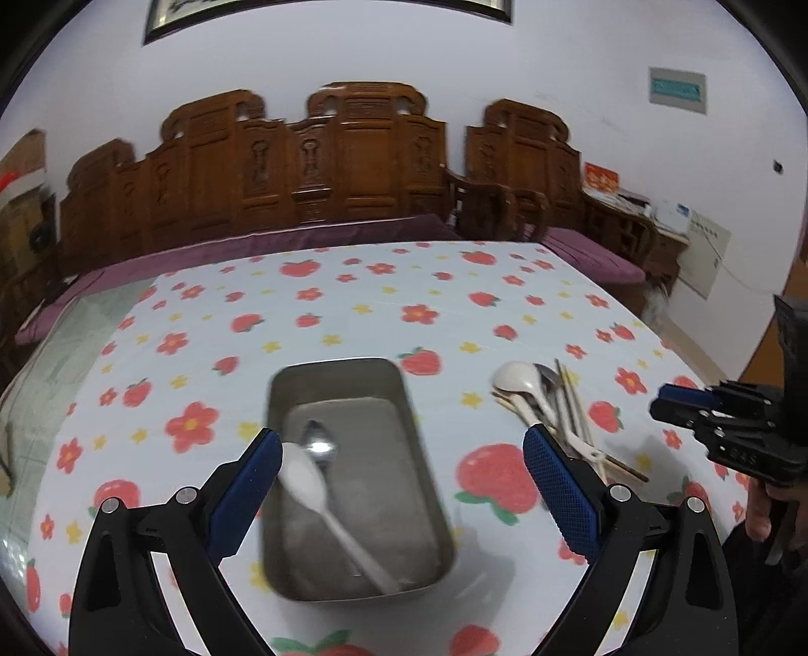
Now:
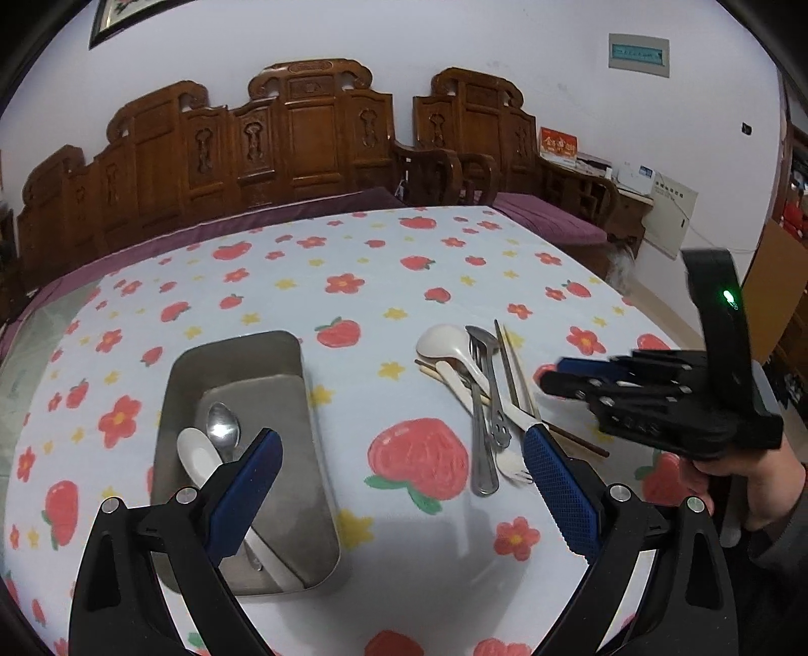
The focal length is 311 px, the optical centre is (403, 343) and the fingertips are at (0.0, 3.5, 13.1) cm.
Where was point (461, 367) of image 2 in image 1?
[532, 400]
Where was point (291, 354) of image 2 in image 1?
[391, 381]
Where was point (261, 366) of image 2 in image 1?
[357, 388]
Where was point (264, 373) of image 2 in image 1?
[355, 394]
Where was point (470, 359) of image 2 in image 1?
[540, 394]
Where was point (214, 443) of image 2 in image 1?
[312, 459]
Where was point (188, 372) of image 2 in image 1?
[285, 388]
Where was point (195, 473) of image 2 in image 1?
[290, 485]
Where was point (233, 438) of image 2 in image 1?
[332, 454]
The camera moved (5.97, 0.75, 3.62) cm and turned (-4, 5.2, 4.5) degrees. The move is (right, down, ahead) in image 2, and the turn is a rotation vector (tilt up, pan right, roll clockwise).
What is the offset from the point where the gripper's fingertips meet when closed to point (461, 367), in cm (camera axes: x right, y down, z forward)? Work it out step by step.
Match in image 1: (532, 400)
Lens distortion: too large to triangulate
Estimated depth ≈ 29.8 cm
Right of the camera = (x - centre x) · depth / focal length = (461 - 403) · 29.8 / 311 = 5.6 cm
Down from the camera = (y - centre y) · depth / focal length = (367 - 343) · 29.8 / 311 = 2.3 cm
Offset = (right, down, depth) - fingertips = (5.6, 2.3, 29.8) - (0.0, 3.5, 13.1) = (5.6, -1.2, 16.7) cm
Would the fingertips close on that exact spot? no
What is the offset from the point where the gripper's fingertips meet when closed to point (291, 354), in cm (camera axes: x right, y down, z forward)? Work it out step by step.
Match in image 1: (391, 381)
Lens distortion: small
With the camera's turn undone = (391, 381) rotated by (4, -5.2, -4.5) degrees = (365, 361)
Parallax in x = 365 - 291 = 74 px
Pixels from centre = 365 - 403 = -38 px
Depth = (focal length · move right - pixels from centre · move ahead) / parallax = (311 · 5.97 - (-38) · 3.62) / 74 = (1856.67 - (-137.56)) / 74 = 1994.23 / 74 = 26.9 cm
Right of the camera ≈ -10.1 cm
Down from the camera ≈ 1.1 cm
Offset = (right, down, depth) - fingertips = (-10.1, 1.1, 26.9) - (0.0, 3.5, 13.1) = (-10.1, -2.4, 13.8) cm
Would the fingertips close on that exact spot? no
